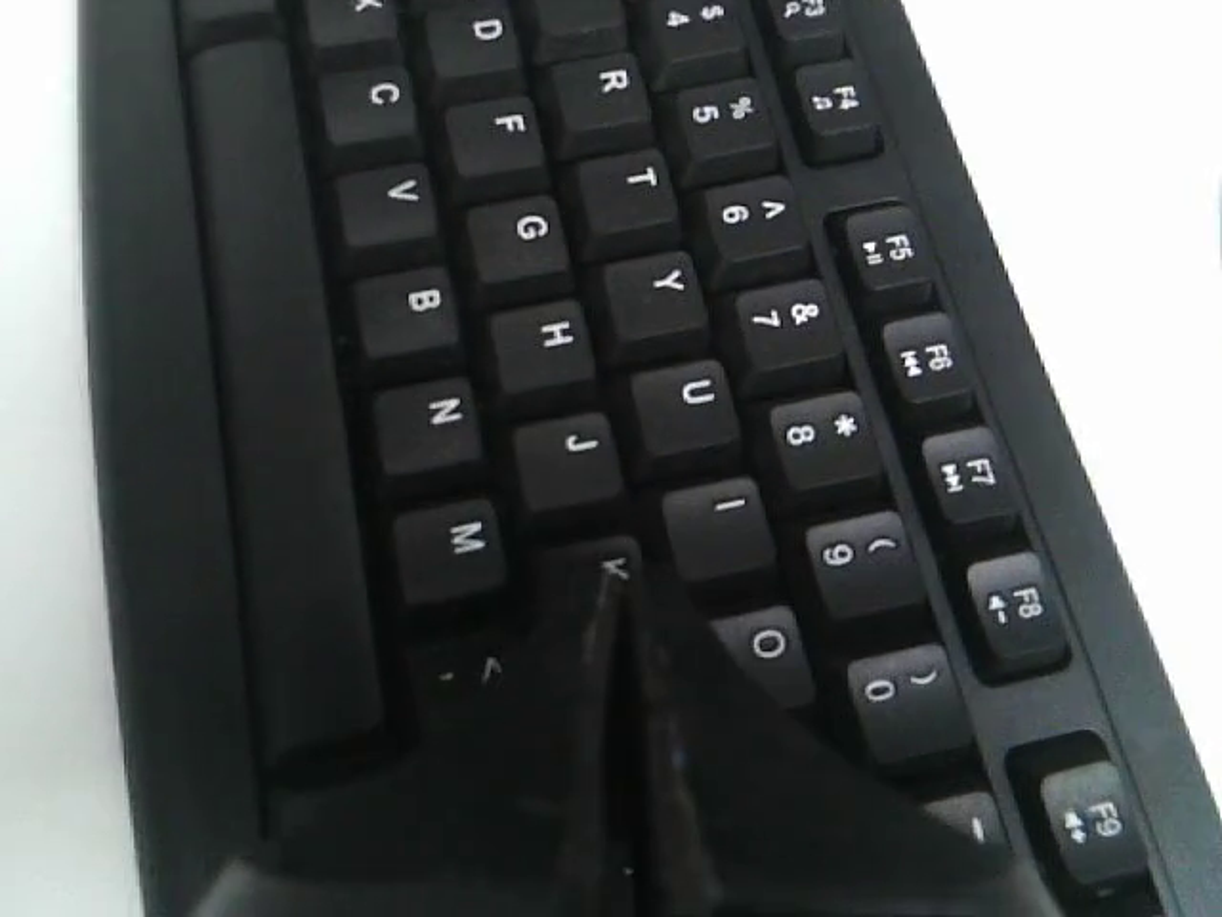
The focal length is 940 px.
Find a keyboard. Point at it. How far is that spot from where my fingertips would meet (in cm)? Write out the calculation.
Where the fingertips would meet: pixel (621, 683), depth ≈ 12.0 cm
Keyboard: pixel (518, 249), depth ≈ 14.7 cm
Ahead = object depth − fingertip depth = 14.7 − 12.0 = 2.7 cm
Right of the fingertips ≈ -1.6 cm
Down from the fingertips ≈ -6.0 cm
Straight-line distance = √(ahead² + right² + down²) = √(2.7² + (-1.6)² + (-6.0)²) = 6.8 cm
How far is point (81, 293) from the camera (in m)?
0.158
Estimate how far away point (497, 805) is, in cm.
6.3
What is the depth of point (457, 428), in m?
0.137
